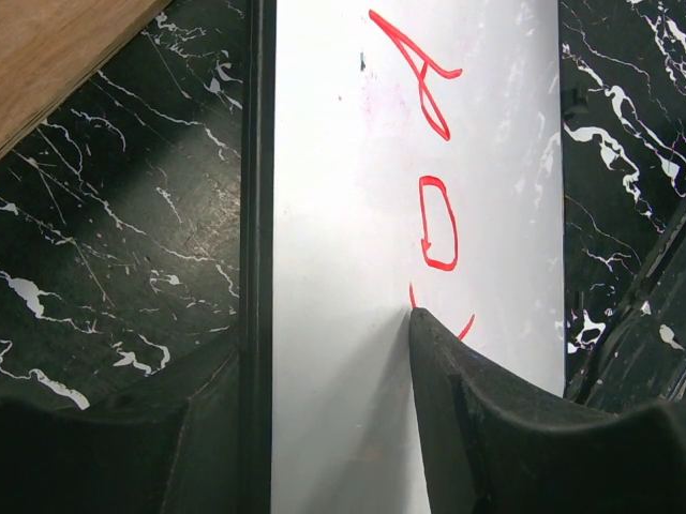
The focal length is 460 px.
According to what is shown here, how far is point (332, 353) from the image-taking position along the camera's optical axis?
116mm

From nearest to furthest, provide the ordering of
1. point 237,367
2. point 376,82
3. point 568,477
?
point 568,477 → point 237,367 → point 376,82

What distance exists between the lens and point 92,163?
288 millimetres

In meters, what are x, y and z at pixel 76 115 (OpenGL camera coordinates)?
(-0.164, 0.088, -0.287)

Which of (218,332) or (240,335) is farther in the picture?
(218,332)

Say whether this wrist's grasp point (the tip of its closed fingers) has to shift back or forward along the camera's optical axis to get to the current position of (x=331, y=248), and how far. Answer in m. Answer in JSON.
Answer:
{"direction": "back", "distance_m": 0.032}

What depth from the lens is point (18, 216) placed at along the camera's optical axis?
27.9 centimetres

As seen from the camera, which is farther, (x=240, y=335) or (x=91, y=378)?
(x=91, y=378)

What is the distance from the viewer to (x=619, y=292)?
36.6cm

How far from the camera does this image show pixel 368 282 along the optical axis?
12.9 centimetres

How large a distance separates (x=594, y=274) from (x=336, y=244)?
0.32 meters

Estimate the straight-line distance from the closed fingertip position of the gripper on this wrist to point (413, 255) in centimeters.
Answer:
3.0

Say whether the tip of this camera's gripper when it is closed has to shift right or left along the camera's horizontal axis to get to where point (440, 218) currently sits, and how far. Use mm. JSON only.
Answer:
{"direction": "right", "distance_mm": 35}

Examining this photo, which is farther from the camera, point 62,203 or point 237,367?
point 62,203

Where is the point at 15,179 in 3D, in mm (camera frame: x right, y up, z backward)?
(-197, 47, -279)

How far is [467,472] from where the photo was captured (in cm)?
7.6

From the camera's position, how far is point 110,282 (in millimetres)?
288

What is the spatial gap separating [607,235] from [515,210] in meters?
0.18

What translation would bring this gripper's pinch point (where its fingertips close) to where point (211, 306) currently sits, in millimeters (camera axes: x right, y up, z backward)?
(-84, -13, -151)

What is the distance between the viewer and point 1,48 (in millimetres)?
272

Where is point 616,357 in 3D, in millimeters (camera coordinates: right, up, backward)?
(219, -80, -363)

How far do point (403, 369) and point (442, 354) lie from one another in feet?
0.14

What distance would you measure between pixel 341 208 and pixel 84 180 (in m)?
0.23

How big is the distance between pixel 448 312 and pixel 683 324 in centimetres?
32.4

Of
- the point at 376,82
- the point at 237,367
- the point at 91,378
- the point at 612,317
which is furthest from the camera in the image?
the point at 612,317

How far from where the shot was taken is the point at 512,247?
9.16 inches

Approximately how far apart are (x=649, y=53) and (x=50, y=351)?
50.1 centimetres
